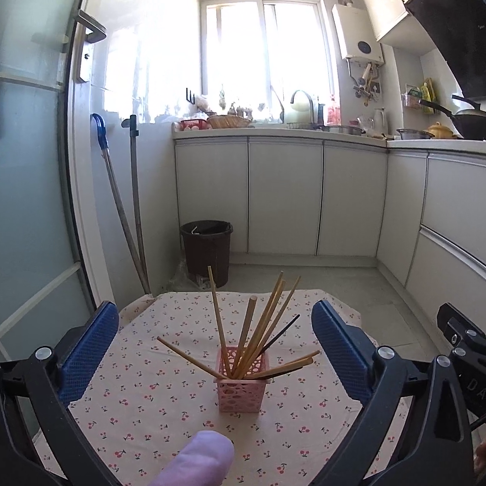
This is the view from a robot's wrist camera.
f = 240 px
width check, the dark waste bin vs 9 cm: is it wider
yes

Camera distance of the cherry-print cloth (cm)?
33.2 cm

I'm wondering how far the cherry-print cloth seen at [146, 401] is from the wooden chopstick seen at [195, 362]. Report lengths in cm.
18.3 cm

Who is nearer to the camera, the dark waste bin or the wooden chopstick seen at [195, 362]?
the wooden chopstick

